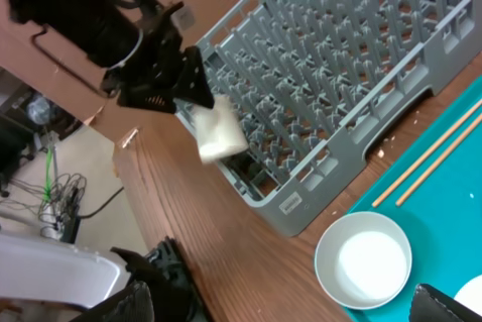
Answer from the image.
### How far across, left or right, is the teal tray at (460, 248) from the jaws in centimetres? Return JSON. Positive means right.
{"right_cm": 21.8}

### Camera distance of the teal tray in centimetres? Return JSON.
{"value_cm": 39.5}

